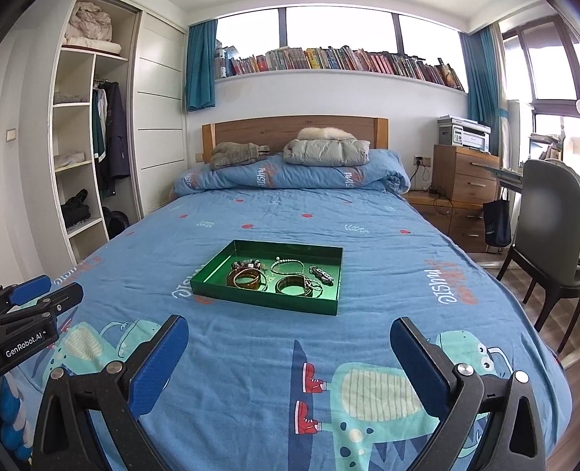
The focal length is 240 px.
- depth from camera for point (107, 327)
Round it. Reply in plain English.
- Depth: 14 inches.
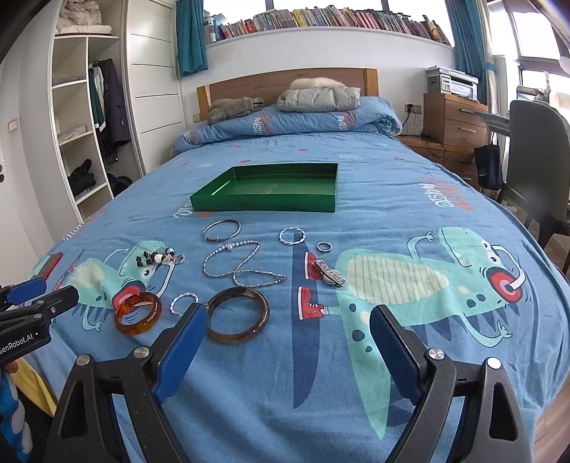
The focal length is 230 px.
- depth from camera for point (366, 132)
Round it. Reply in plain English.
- Depth: 53 inches.
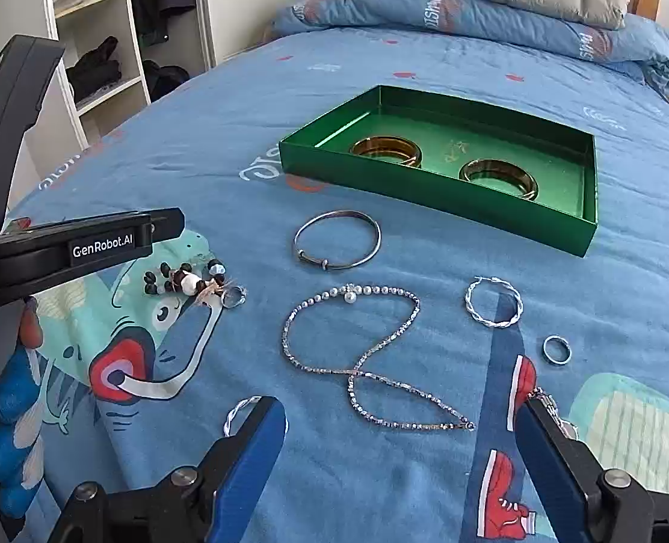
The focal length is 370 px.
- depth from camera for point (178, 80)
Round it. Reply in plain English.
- Depth: 55 inches.
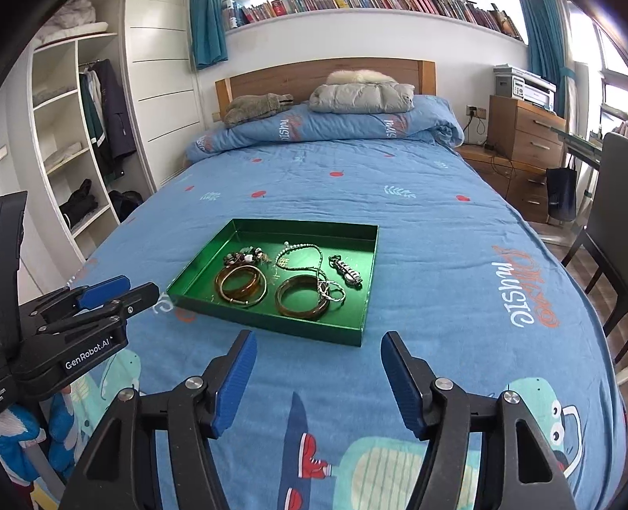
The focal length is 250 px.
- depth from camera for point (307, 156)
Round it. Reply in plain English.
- Depth: 38 inches.
